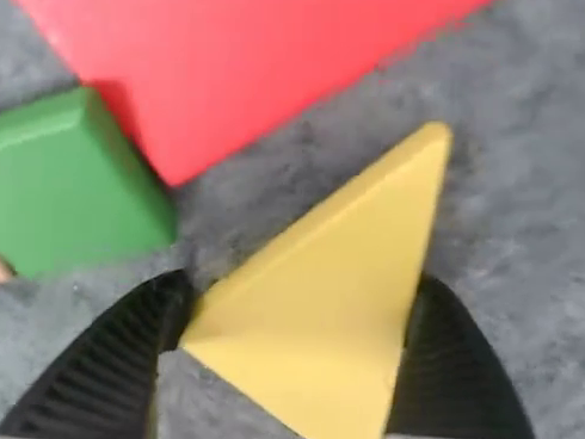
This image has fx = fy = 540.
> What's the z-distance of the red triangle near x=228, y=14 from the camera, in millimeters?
That's 93 mm.
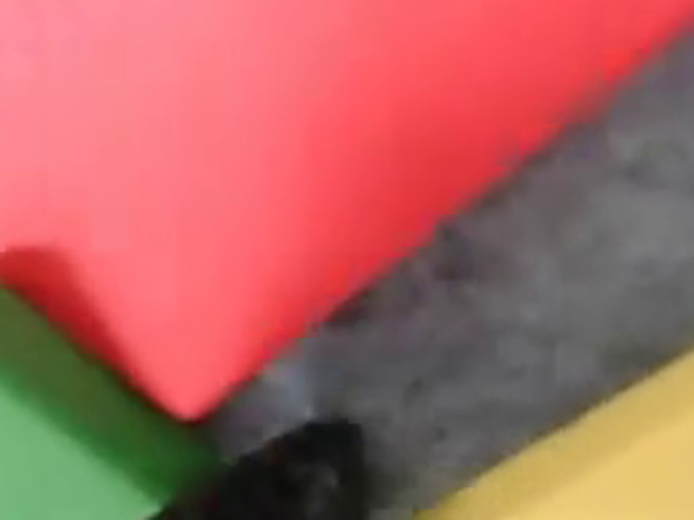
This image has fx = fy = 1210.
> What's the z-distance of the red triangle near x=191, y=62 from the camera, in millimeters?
That's 92 mm.
